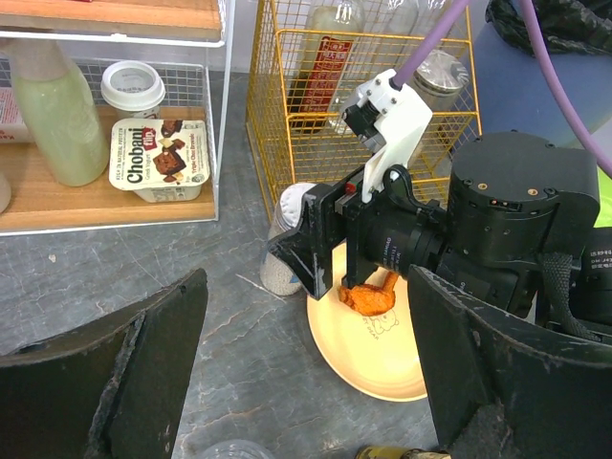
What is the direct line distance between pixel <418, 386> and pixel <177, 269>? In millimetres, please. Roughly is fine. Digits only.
306

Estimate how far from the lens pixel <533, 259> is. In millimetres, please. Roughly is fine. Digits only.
202

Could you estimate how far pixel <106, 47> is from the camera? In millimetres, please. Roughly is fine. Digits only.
579

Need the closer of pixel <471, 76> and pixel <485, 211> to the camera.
pixel <485, 211>

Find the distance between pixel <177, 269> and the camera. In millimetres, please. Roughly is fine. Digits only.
437

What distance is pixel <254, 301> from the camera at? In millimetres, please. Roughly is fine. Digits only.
439

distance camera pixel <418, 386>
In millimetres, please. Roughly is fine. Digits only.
419

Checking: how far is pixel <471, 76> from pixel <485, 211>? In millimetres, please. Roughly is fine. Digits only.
351

